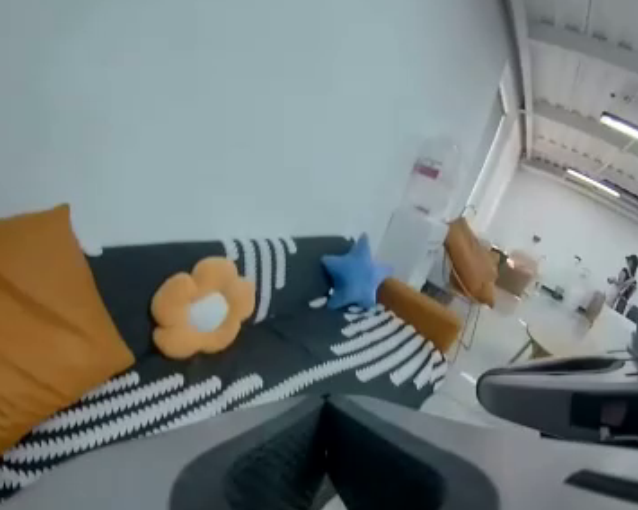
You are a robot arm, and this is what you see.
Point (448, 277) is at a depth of one hundred sixty-six centimetres.
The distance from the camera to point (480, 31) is one hundred thirty-three centimetres.
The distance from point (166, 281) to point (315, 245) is sixty centimetres.
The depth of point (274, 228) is ninety-five centimetres.
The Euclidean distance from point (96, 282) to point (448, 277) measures one hundred seventy-eight centimetres.
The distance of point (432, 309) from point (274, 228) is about seventy-four centimetres.
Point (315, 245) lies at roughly one hundred nine centimetres from the camera.
